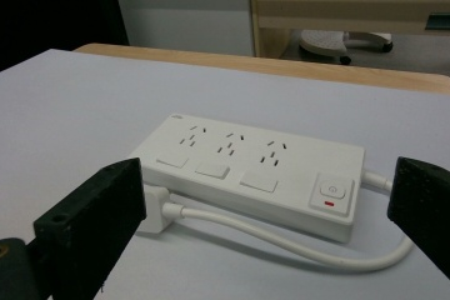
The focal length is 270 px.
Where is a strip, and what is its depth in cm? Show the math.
Location: (253, 164)
Edges: (142, 142), (356, 196)
Apparent size = √((356 - 142)² + (196 - 142)²) = 221 px
Physical size ≈ 20.8 cm
Distance from the camera = focal length · physical size / apparent size = 270 · 20.8 / 221 = 25.4 cm
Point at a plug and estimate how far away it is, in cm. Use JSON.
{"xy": [153, 208], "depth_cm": 21.0}
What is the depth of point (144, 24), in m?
1.600
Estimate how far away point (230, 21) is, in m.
1.432
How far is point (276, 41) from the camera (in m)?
1.741
